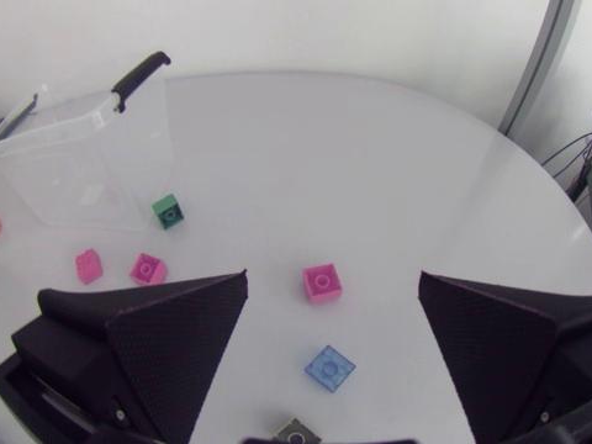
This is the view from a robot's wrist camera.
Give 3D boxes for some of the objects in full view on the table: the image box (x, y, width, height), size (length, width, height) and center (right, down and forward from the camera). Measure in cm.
pink toy block: [302, 264, 40, 39]; [3.4, 3.4, 2.1]; [2.4, 6.4, 27.3] cm
green toy block: [153, 194, 31, 35]; [3.0, 2.0, 3.0]; [-15.9, -1.0, 32.4] cm

